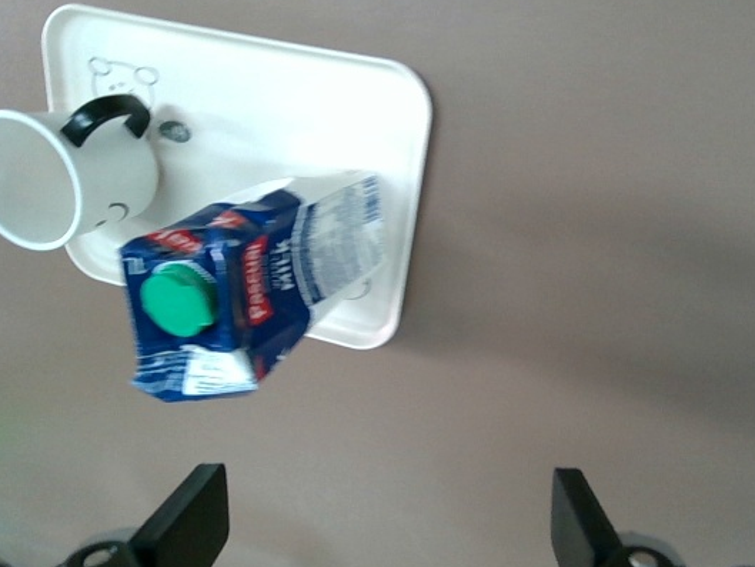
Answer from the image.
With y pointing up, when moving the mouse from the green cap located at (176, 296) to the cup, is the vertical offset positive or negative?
Positive.
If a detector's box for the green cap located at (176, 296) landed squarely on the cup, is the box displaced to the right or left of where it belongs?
Left.
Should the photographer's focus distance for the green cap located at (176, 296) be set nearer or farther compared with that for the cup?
Nearer.
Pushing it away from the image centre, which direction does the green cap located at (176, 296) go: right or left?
Left.
